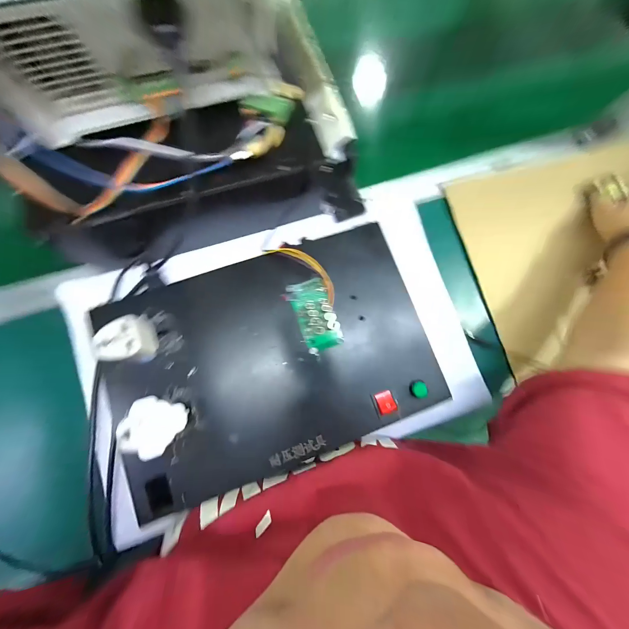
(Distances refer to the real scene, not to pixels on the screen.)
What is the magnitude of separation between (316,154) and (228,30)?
0.378 feet

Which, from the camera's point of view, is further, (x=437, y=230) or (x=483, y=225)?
(x=483, y=225)

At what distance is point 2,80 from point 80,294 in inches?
8.46

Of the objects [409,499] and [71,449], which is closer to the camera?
[409,499]

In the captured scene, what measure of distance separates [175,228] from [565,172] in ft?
1.907

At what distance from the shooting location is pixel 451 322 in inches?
14.35

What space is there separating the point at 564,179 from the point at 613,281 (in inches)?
7.91

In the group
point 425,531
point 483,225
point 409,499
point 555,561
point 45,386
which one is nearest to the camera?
point 555,561

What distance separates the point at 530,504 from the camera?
0.176 metres

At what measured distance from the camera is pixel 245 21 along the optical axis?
0.218 meters

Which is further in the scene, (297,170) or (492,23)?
(492,23)

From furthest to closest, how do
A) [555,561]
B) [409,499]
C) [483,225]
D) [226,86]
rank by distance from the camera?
[483,225] → [226,86] → [409,499] → [555,561]

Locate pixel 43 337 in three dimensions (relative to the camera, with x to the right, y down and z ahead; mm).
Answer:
(-333, 28, 326)

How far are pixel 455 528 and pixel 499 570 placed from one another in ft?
0.092

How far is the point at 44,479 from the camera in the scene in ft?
1.074

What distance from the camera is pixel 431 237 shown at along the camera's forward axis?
42.2 cm

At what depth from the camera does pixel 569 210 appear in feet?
1.287

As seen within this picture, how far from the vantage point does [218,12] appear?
0.686 ft

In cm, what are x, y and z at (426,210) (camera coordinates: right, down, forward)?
(17.8, -16.5, 41.9)

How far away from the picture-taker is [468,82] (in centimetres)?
85.0

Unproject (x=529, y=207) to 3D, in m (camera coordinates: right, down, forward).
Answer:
(0.367, -0.183, 0.451)

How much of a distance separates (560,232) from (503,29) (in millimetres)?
789

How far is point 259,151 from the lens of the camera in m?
0.255
